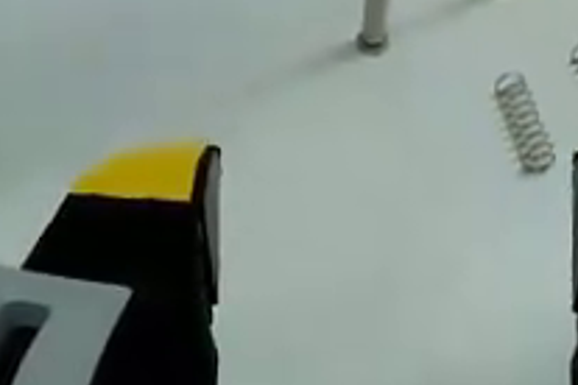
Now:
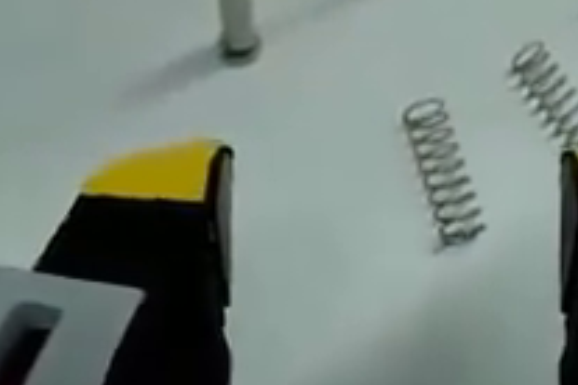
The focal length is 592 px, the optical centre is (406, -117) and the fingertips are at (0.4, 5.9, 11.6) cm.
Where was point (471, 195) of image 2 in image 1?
[545, 143]
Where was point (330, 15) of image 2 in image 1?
[436, 25]
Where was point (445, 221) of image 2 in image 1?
[527, 160]
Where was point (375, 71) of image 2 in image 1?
[469, 62]
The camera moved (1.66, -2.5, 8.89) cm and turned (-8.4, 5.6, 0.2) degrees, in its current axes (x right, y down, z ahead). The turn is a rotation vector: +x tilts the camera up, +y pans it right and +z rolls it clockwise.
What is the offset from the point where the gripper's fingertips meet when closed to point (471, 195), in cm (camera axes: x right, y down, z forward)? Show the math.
In image 1: (545, 143)
Lens distortion: large, but it mostly cancels out here
With the camera's turn undone = (545, 143) rotated by (8.4, -5.6, -0.2) degrees = (480, 41)
Disparity in y = 41 − 195 = -154 px
Pixels from centre = 41 − (-117) = 158 px
Depth = (focal length × move down − pixels from centre × move ahead) / disparity = (592 × (-2.5) − 158 × 8.89) / (-154) = (-1480 − 1404.62) / (-154) = -2884.62 / (-154) = 18.7 cm
Right of the camera ≈ 2.3 cm
Down from the camera ≈ 11.0 cm
Offset = (right, down, depth) − fingertips = (2.3, 11.0, 18.7) − (0.4, 5.9, 11.6) = (1.9, 5.1, 7.1) cm
Would the fingertips close on that exact spot? no
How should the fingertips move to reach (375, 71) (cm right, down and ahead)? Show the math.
In image 1: (469, 62)
Lens distortion: small
With the camera's turn undone = (469, 62) rotated by (8.4, -5.6, -0.2) degrees = (410, -30)
Disparity in y = -30 − 71 = -101 px
Pixels from centre = -30 − (-117) = 87 px
Depth = (focal length × move down − pixels from centre × move ahead) / disparity = (592 × (-2.5) − 87 × 8.89) / (-101) = (-1480 − 773.43) / (-101) = -2253.43 / (-101) = 22.3 cm
Right of the camera ≈ -1.2 cm
Down from the camera ≈ 7.4 cm
Offset = (right, down, depth) − fingertips = (-1.2, 7.4, 22.3) − (0.4, 5.9, 11.6) = (-1.6, 1.5, 10.7) cm
Would the fingertips close on that exact spot? no
